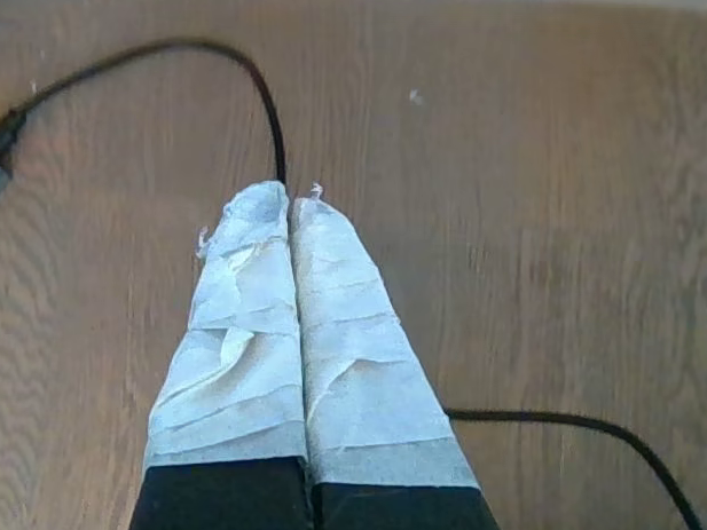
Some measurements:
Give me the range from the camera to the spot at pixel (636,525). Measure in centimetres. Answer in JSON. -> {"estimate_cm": 68.1}
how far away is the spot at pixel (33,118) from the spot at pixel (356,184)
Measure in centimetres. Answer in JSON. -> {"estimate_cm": 31.2}
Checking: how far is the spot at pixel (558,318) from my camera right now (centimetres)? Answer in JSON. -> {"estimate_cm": 70.3}
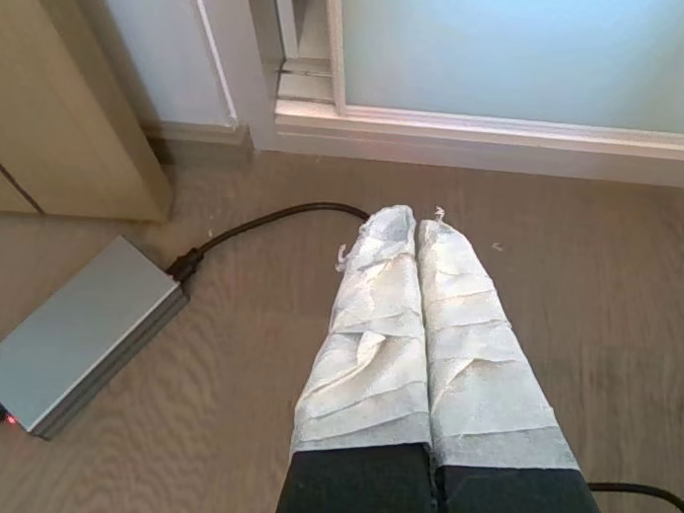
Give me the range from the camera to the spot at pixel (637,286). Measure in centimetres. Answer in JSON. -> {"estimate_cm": 77.6}
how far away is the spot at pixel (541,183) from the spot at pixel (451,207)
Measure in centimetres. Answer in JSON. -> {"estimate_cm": 12.8}
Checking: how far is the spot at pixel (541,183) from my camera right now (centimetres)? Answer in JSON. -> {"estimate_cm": 84.2}
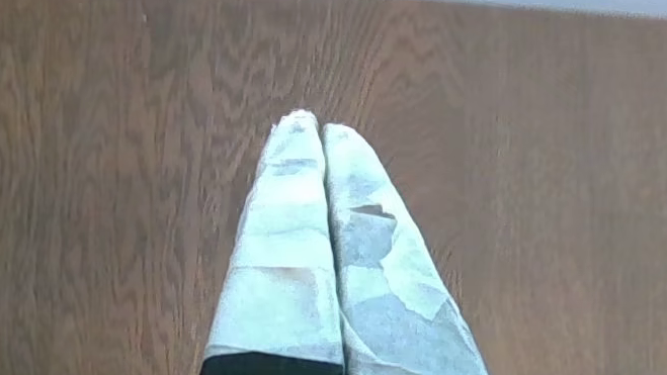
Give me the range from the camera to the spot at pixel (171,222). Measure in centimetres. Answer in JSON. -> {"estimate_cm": 65.8}
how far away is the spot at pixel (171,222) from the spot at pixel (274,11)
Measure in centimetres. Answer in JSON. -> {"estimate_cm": 25.8}
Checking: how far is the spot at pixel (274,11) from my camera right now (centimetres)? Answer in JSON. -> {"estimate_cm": 71.3}
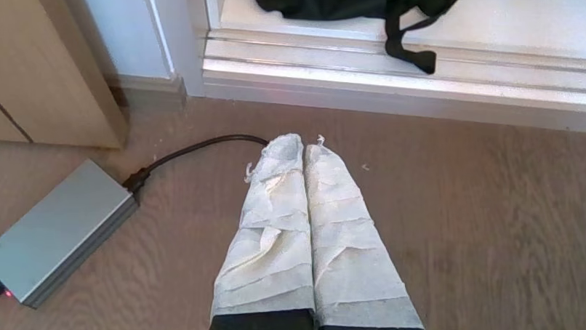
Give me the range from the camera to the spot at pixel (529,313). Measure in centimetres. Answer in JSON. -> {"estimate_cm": 72.7}
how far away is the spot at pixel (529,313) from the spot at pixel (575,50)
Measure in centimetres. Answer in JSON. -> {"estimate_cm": 46.4}
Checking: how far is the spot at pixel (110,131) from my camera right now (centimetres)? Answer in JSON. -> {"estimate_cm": 73.0}
